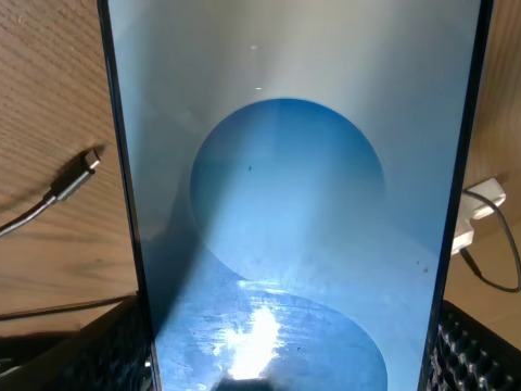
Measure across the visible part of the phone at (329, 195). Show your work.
Real size ≈ 7.5 cm
Opposite edges: (126, 195), (459, 195)
Size in pixels = 459 − 126 = 333 px
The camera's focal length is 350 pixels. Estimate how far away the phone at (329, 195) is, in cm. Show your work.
Distance from the camera = focal length × real size ÷ size in pixels = 350 × 7.5 ÷ 333 = 7.9 cm
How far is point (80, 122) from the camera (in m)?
0.155
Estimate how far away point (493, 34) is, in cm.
19.8
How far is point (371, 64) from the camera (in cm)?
6.9
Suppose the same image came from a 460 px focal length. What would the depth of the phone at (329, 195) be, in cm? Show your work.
Distance from the camera = focal length × real size ÷ size in pixels = 460 × 7.5 ÷ 333 = 10.4 cm
